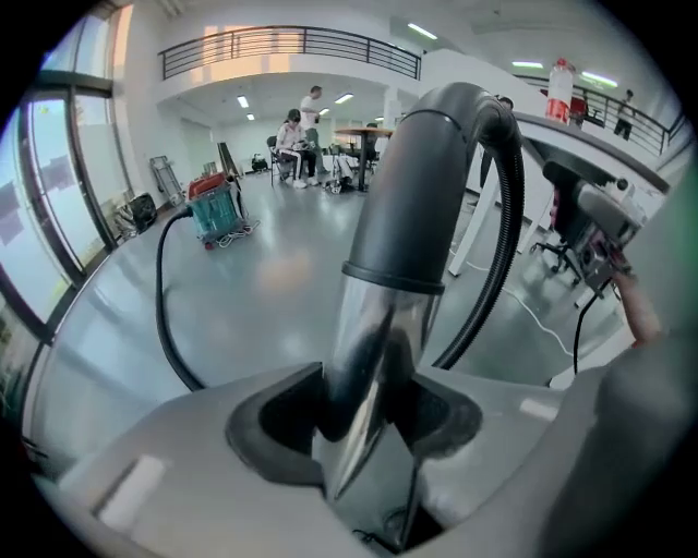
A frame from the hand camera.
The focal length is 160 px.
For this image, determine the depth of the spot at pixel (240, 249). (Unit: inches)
That's 35in.

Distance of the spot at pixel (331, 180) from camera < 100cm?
no

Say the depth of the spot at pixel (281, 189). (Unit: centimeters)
Roughly 209cm from the viewpoint.

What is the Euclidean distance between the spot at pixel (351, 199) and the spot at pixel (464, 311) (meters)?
About 1.53m.

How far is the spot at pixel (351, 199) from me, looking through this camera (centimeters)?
About 167cm from the camera.

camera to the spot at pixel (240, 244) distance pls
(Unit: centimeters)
93cm.

